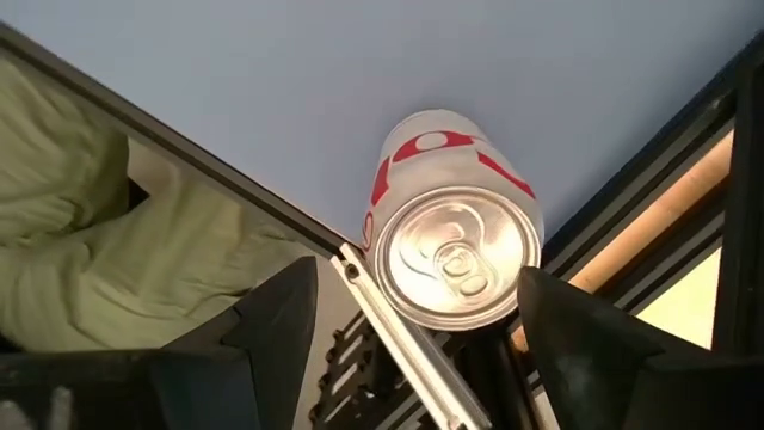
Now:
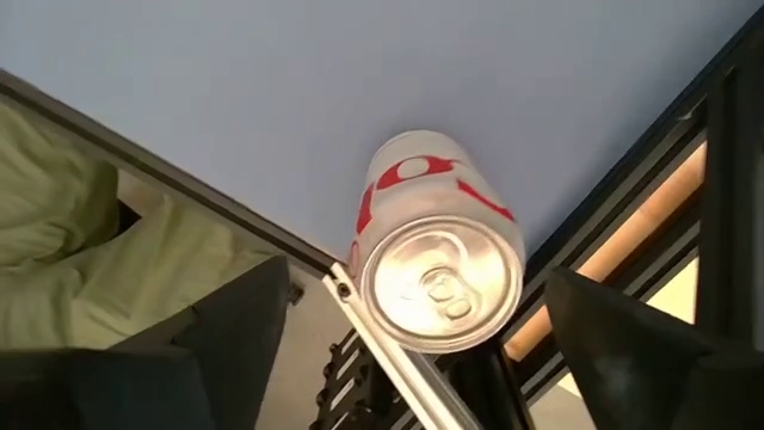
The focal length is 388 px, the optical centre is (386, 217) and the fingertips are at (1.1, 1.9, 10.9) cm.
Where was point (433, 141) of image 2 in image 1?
[451, 119]
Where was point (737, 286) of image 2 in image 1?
[763, 278]
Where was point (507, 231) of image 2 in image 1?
[527, 205]
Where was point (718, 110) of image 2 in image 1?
[748, 99]
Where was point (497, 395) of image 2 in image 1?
[503, 384]
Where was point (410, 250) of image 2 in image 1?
[426, 221]
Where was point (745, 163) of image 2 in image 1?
out of view
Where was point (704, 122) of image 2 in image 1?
[732, 112]
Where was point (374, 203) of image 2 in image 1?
[390, 174]
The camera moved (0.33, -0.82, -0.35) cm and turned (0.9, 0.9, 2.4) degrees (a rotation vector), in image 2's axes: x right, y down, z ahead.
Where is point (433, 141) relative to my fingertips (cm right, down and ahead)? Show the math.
Match in image 1: (451, 119)
Lens distortion: small
Corrected for the turn = (451, 119) rotated by (-0.9, -0.9, -2.4) degrees = (441, 123)
Shift in y = 123 - 141 = -18 px
Pixels from centre = 123 - 217 = -94 px
Depth = (focal length * move down - pixels from centre * move ahead) / shift = (388 * (-0.82) - (-94) * (-0.35)) / (-18) = (-318.16 - 32.9) / (-18) = -351.06 / (-18) = 19.5 cm
Right of the camera = (x - centre x) * depth / focal length = (433 - 386) * 19.5 / 388 = 2.4 cm
Down from the camera = (y - centre y) * depth / focal length = (141 - 217) * 19.5 / 388 = -3.8 cm
Offset = (right, down, depth) - fingertips = (2.4, -3.8, 19.5) - (1.1, 1.9, 10.9) = (1.3, -5.7, 8.6) cm
Between the fingers? no
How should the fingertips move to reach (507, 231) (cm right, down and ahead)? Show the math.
Match in image 1: (527, 205)
Lens distortion: small
Corrected for the turn = (527, 205) rotated by (-0.9, -0.9, -2.4) degrees = (520, 205)
Shift in y = 205 - 231 = -26 px
Pixels from centre = 205 - 217 = -12 px
Depth = (focal length * move down - pixels from centre * move ahead) / shift = (388 * (-0.82) - (-12) * (-0.35)) / (-26) = (-318.16 - 4.2) / (-26) = -322.36 / (-26) = 12.4 cm
Right of the camera = (x - centre x) * depth / focal length = (507 - 386) * 12.4 / 388 = 3.9 cm
Down from the camera = (y - centre y) * depth / focal length = (231 - 217) * 12.4 / 388 = 0.4 cm
Offset = (right, down, depth) - fingertips = (3.9, 0.4, 12.4) - (1.1, 1.9, 10.9) = (2.8, -1.5, 1.5) cm
Between the fingers? no
